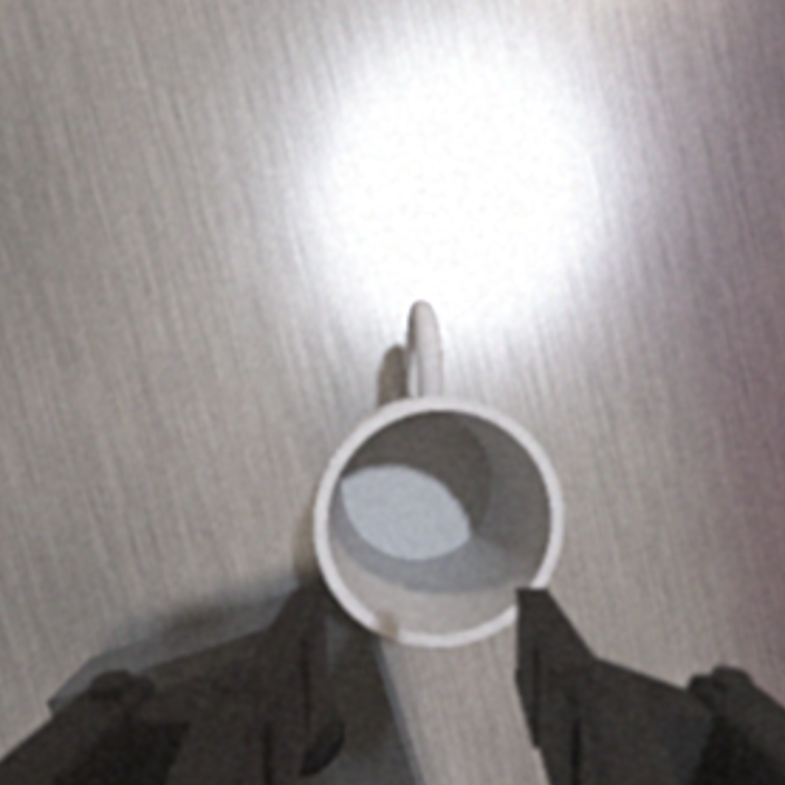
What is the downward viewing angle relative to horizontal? 87°
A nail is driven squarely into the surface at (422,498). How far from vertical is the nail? 0°
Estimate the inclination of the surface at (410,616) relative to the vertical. 1°
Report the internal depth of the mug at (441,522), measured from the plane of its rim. 8.6 centimeters
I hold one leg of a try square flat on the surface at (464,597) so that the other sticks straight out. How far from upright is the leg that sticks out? 89°
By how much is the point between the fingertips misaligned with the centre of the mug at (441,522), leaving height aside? 1.8 centimeters
